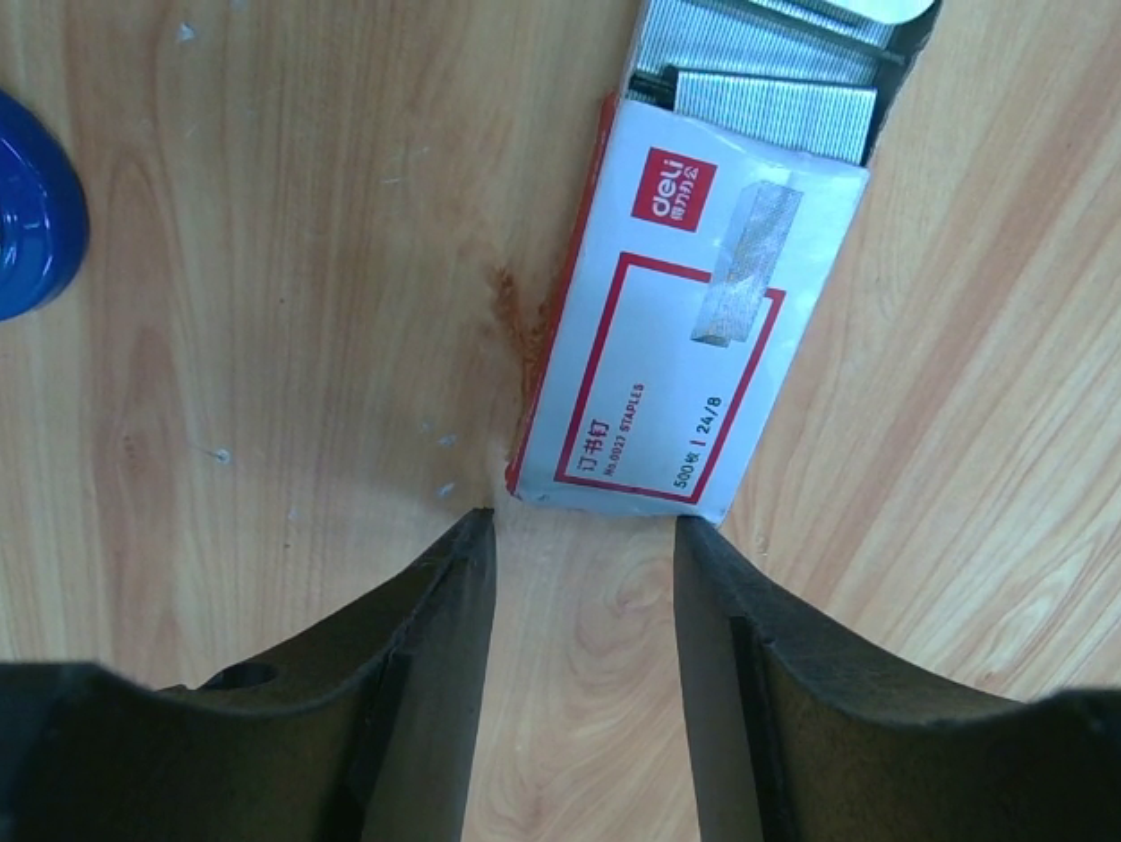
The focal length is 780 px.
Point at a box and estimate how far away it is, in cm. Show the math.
Pixel: (717, 206)
Edges: (586, 194), (821, 291)
Size in pixels = sqrt((821 - 586)^2 + (291 - 194)^2) = 254 px
Real size ≈ 3.9 cm
Distance = focal length * real size / size in pixels = 780 * 3.9 / 254 = 12.0 cm
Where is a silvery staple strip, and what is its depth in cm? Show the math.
Pixel: (763, 214)
Edges: (715, 344), (775, 183)
Size in pixels = sqrt((775 - 715)^2 + (344 - 183)^2) = 172 px
Real size ≈ 2.6 cm
Distance = focal length * real size / size in pixels = 780 * 2.6 / 172 = 11.8 cm
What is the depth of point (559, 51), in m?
0.110
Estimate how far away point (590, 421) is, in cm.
12.9
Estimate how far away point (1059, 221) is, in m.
0.129
